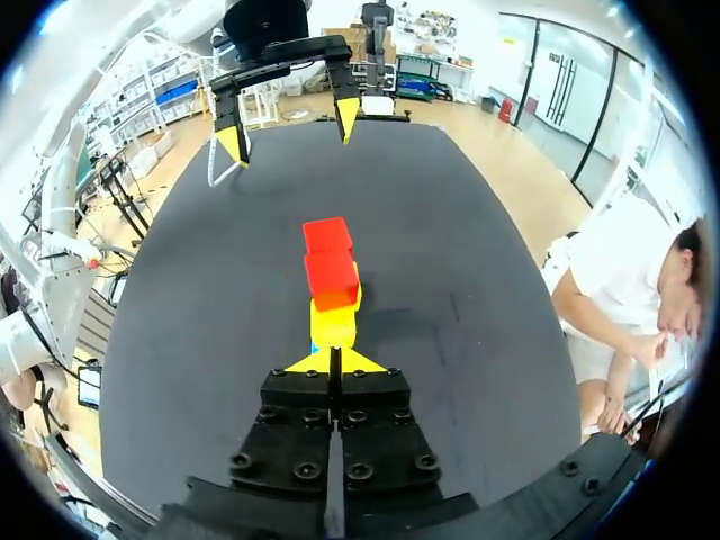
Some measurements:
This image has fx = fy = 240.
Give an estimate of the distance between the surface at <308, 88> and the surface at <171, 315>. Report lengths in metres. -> 4.011 meters
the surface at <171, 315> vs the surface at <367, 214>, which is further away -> the surface at <367, 214>
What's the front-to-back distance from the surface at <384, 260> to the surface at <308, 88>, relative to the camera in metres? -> 2.746 meters
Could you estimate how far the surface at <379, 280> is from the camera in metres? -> 0.283 meters
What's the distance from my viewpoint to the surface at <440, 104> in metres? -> 2.986 meters
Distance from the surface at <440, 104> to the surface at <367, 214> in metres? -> 3.914 meters
